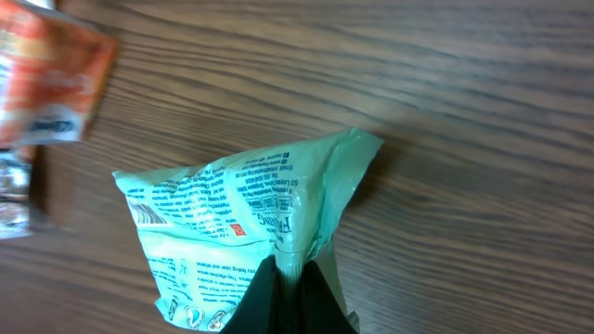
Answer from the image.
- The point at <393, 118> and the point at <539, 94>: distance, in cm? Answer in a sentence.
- The direct distance between the point at <393, 118> and the point at <539, 94> works out to 6 cm.
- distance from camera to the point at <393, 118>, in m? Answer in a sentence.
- The estimated depth of the point at <393, 118> from the camera is 0.14 m.
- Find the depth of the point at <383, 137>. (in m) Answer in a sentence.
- The distance between the lens and the point at <383, 137> is 0.15 m.
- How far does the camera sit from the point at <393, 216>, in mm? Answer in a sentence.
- The camera is separated from the point at <393, 216> by 147 mm.
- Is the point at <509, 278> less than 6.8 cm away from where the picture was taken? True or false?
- false
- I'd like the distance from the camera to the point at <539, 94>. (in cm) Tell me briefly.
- The point at <539, 94> sits 12 cm from the camera.
